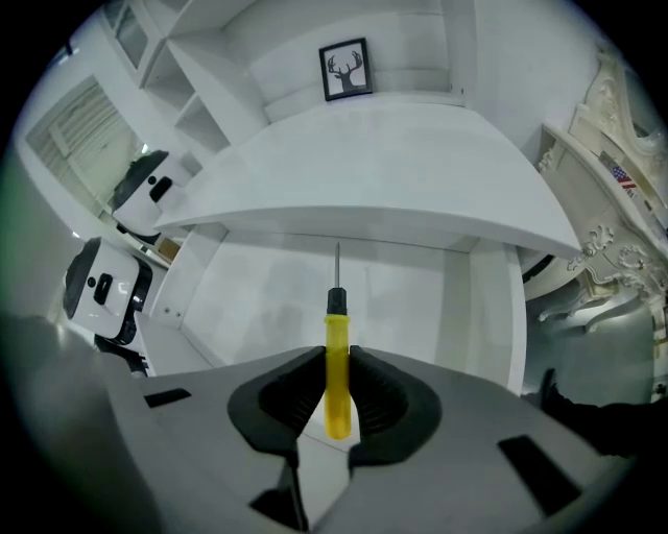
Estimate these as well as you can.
What's the camera depth reading for the drawer near x=256, y=292? Not visible? Then just say "null".
Answer:
27.5 centimetres.
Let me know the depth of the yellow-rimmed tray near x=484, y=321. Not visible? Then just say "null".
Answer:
null
